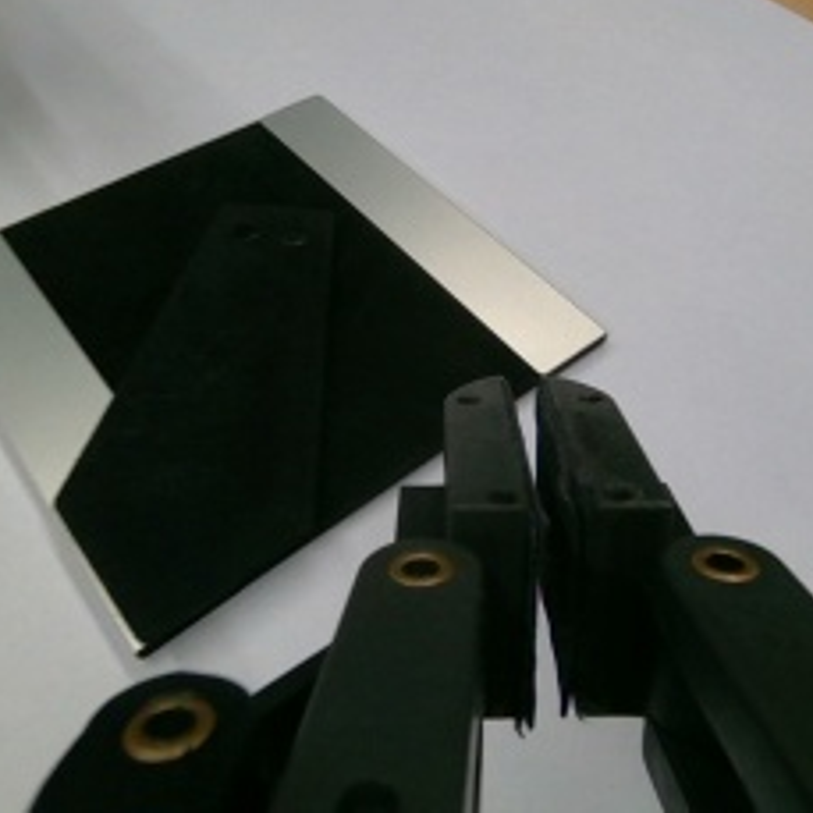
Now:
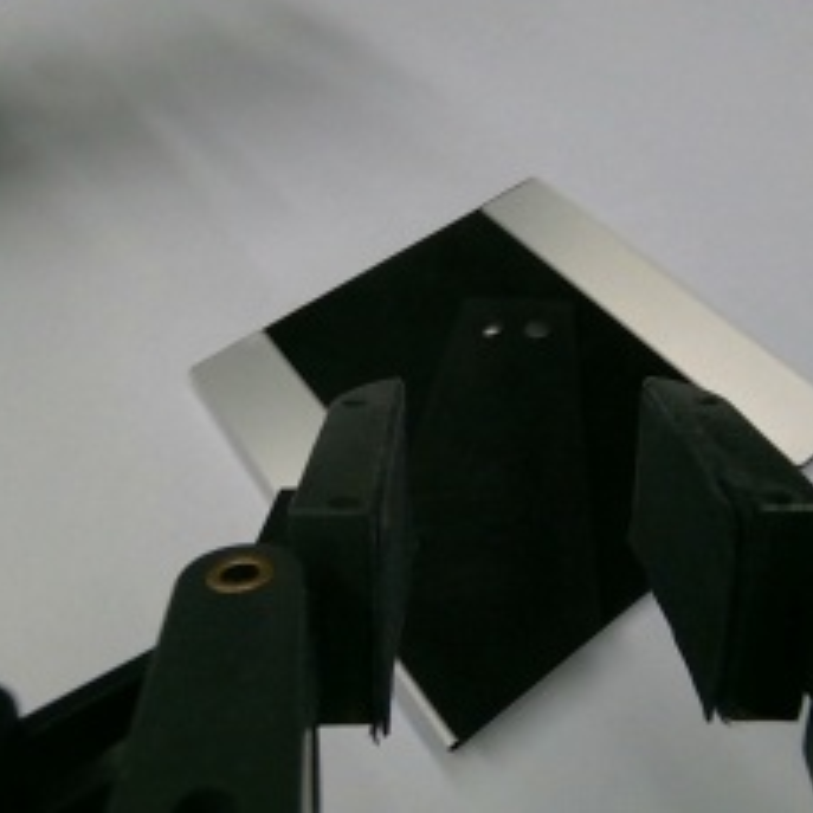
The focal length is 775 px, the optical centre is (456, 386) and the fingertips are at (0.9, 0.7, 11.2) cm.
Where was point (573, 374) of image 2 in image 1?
[324, 281]
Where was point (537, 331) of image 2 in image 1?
[294, 239]
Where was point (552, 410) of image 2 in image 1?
[297, 315]
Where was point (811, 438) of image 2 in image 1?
[557, 350]
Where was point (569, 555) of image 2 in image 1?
[293, 459]
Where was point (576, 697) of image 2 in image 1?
[282, 604]
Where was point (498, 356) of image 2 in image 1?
[248, 262]
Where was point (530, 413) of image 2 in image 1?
[274, 318]
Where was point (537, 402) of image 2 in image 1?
[283, 308]
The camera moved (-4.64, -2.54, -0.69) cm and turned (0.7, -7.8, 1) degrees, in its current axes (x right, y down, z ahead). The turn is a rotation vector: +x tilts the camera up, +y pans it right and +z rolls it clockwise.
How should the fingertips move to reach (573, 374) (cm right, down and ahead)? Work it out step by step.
Same point in image 1: (324, 281)
Lens distortion: small
With the camera's turn undone = (324, 281) rotated by (-0.7, 7.8, -1) degrees = (429, 293)
Parallax in x = 429 - 573 = -144 px
Pixels from centre = 429 - 456 = -27 px
Depth = (focal length * move right - pixels from centre * move ahead) / parallax = (775 * (-4.64) - (-27) * (-0.69)) / (-144) = (-3596 - 18.63) / (-144) = -3614.63 / (-144) = 25.1 cm
Right of the camera = (x - centre x) * depth / focal length = (573 - 456) * 25.1 / 775 = 3.8 cm
Down from the camera = (y - centre y) * depth / focal length = (374 - 386) * 25.1 / 775 = -0.4 cm
Offset = (right, down, depth) - fingertips = (3.8, -0.4, 25.1) - (0.9, 0.7, 11.2) = (2.9, -1.1, 13.9) cm
Is that point where the fingertips would close? no
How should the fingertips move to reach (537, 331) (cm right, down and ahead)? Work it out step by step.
Same point in image 1: (294, 239)
Lens distortion: small
With the camera's turn undone = (294, 239) rotated by (-0.7, 7.8, -1) degrees = (400, 253)
Parallax in x = 400 - 537 = -137 px
Pixels from centre = 400 - 456 = -56 px
Depth = (focal length * move right - pixels from centre * move ahead) / parallax = (775 * (-4.64) - (-56) * (-0.69)) / (-137) = (-3596 - 38.64) / (-137) = -3634.64 / (-137) = 26.5 cm
Right of the camera = (x - centre x) * depth / focal length = (537 - 456) * 26.5 / 775 = 2.8 cm
Down from the camera = (y - centre y) * depth / focal length = (331 - 386) * 26.5 / 775 = -1.9 cm
Offset = (right, down, depth) - fingertips = (2.8, -1.9, 26.5) - (0.9, 0.7, 11.2) = (1.9, -2.6, 15.3) cm
Is that point where the fingertips would close? no
